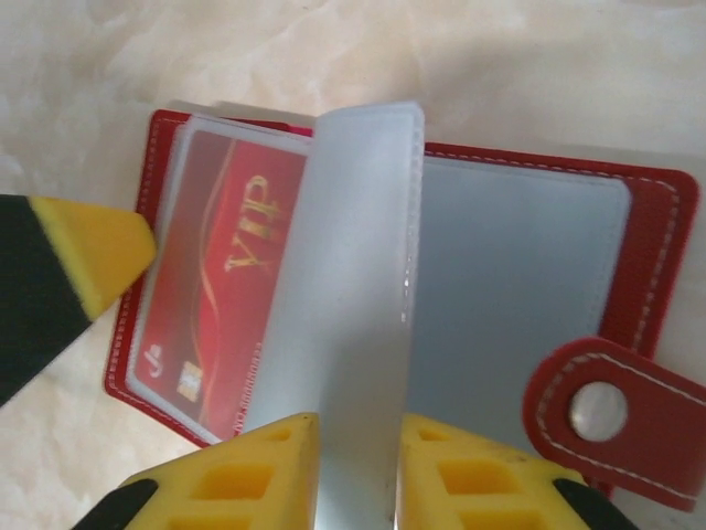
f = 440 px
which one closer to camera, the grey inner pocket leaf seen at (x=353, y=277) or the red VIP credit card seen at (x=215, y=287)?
The grey inner pocket leaf
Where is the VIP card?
In a clear sleeve on the left
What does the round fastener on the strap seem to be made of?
It seems to be made of shiny silver metal.
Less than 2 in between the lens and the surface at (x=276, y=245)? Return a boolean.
False
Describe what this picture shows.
An open red card holder with clear sleeves and a red VIP card lies on a pale marbled surface, with yellow gripper fingers at the bottom edge and a black and yellow object on the left.
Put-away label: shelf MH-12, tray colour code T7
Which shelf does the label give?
The label gives shelf MH-12.
